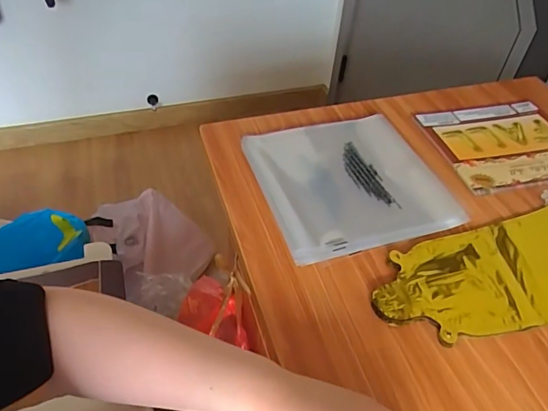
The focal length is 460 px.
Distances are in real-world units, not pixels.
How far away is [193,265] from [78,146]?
83.3 centimetres

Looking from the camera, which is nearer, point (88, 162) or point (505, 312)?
point (505, 312)

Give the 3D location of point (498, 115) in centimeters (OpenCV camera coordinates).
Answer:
(32.0, -12.8, 67.8)

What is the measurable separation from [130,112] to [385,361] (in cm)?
159.4

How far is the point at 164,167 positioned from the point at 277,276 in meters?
1.423

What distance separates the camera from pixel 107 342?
1.203 ft

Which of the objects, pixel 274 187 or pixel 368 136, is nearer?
pixel 274 187

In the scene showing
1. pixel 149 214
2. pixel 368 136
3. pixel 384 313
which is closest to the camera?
pixel 384 313

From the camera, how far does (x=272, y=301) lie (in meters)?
0.434

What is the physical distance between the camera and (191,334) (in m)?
0.371

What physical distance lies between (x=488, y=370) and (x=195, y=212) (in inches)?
55.19

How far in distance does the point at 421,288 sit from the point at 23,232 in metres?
0.997

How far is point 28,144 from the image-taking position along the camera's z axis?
1.766 metres

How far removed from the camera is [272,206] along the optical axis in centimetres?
52.3

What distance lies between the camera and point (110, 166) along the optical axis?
1.799 m

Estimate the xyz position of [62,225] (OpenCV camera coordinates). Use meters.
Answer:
(-0.526, 0.050, 1.109)

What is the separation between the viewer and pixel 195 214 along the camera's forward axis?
5.626ft

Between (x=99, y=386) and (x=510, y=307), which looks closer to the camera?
(x=99, y=386)

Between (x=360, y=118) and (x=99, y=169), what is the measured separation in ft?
4.638

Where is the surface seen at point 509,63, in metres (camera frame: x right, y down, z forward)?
(0.509, -0.308, 1.034)

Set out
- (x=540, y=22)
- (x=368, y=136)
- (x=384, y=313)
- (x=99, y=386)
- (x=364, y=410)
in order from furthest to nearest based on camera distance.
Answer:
(x=540, y=22) > (x=368, y=136) > (x=384, y=313) > (x=99, y=386) > (x=364, y=410)

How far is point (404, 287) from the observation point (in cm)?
44.8

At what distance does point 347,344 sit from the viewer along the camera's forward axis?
415 millimetres
